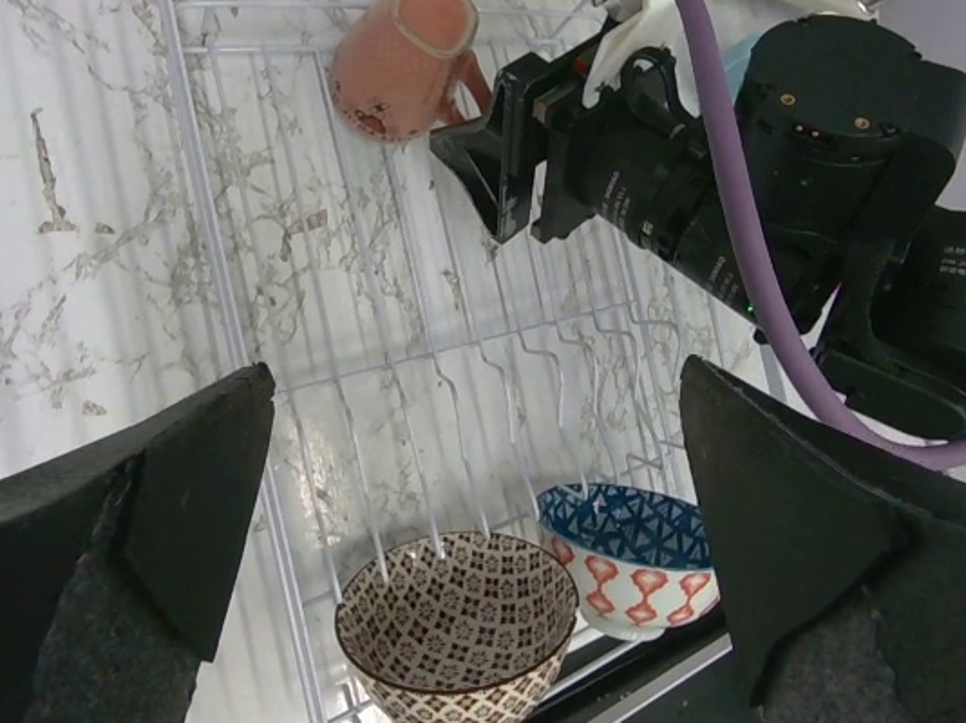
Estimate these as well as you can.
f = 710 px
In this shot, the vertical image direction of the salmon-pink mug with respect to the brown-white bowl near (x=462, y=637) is up.
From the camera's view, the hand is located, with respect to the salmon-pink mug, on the right.
